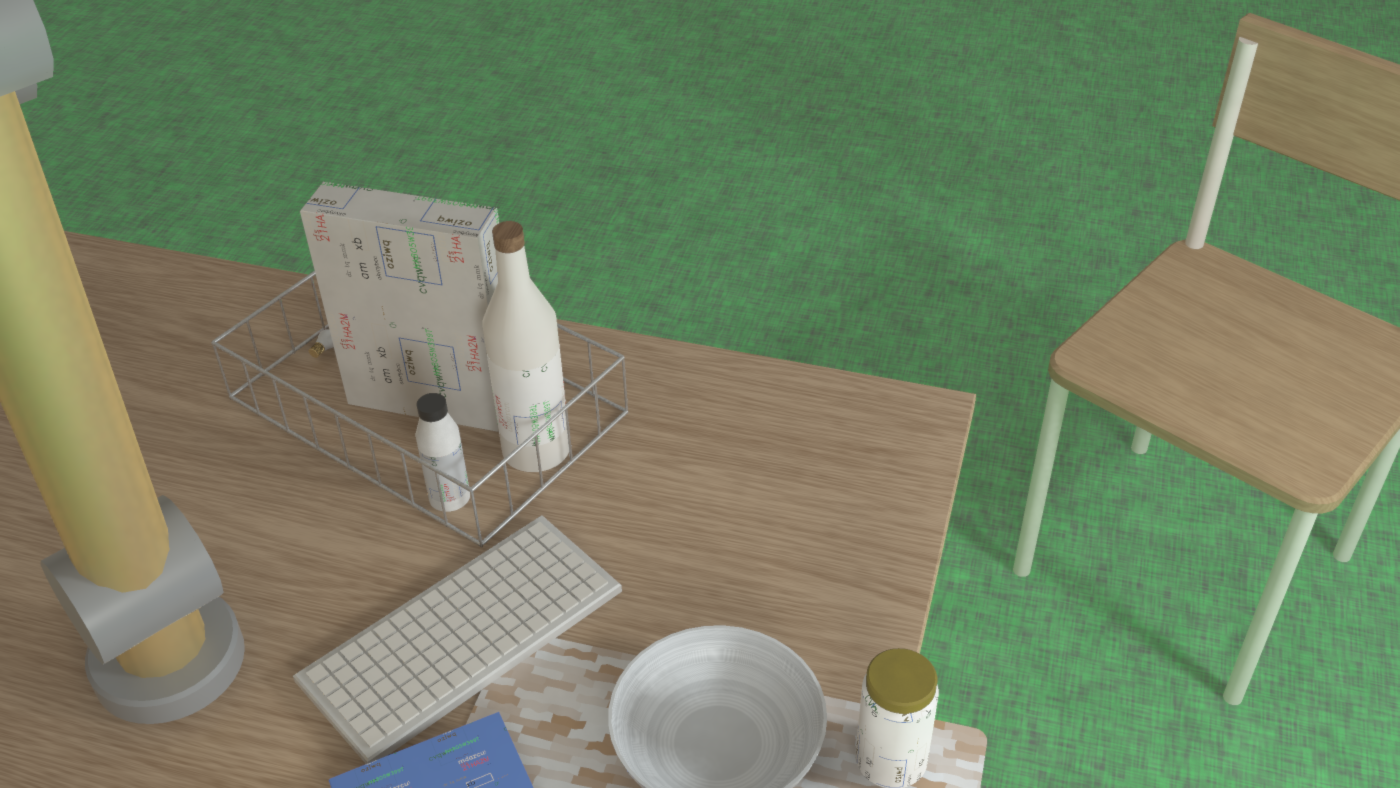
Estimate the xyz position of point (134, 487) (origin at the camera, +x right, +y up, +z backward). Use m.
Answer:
(-0.469, -0.078, -1.206)

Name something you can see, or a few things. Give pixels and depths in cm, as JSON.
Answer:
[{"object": "bowl", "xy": [717, 712], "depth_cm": 135.9}, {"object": "bulb", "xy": [321, 343], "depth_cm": 173.5}]

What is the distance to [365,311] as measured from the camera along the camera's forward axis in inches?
61.83

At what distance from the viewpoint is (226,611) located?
1.419 meters

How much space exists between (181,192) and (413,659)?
7.129 feet

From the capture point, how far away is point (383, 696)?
1.366 meters

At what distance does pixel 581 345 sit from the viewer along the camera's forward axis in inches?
68.98

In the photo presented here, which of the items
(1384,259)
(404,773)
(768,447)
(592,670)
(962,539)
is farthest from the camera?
(1384,259)

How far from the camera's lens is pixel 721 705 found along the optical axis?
1.364 m

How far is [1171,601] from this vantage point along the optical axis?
2363mm

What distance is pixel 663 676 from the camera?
1368 mm

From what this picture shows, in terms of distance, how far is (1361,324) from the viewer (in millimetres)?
2155

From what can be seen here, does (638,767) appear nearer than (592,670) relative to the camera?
Yes

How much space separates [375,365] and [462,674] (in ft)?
1.340

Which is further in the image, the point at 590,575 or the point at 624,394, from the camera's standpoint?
the point at 624,394

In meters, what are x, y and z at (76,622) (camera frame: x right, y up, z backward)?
(-0.562, -0.206, -1.311)

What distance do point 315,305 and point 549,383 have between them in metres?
0.446

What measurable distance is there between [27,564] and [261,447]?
26.7 cm
